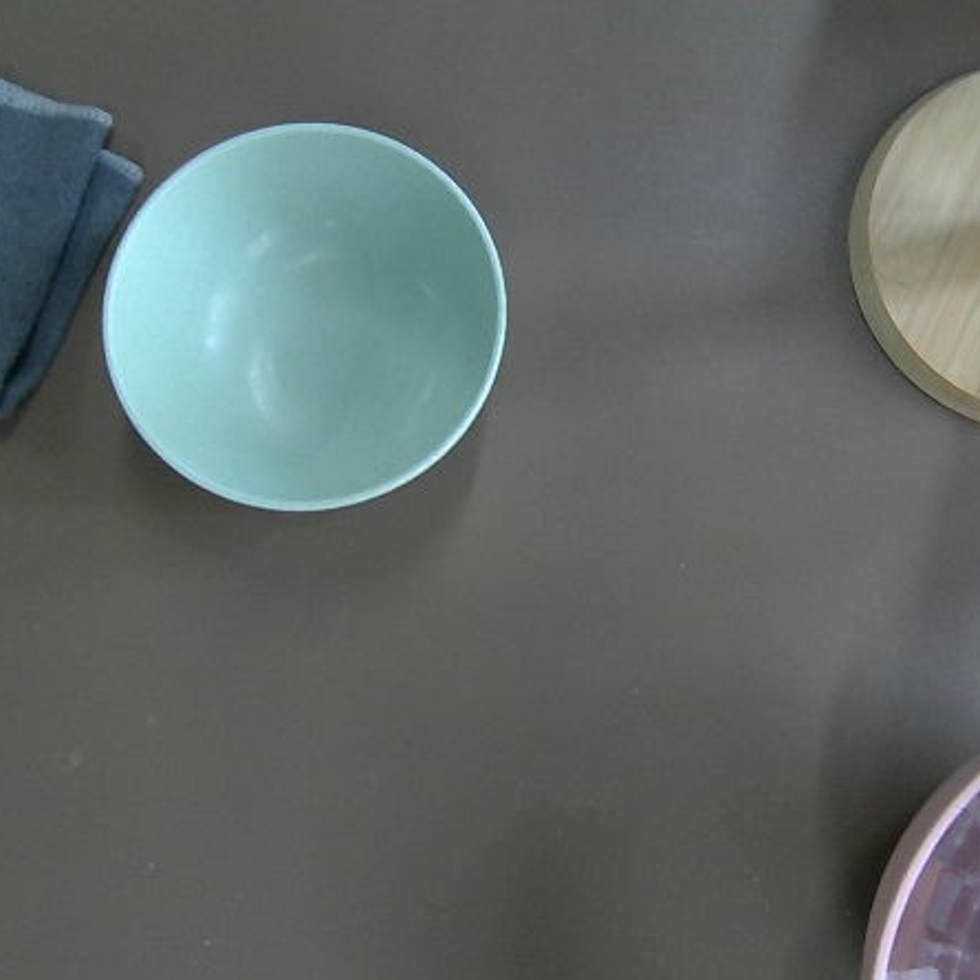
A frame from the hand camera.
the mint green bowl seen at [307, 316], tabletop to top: 5.5 cm
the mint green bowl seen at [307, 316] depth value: 39.0 cm
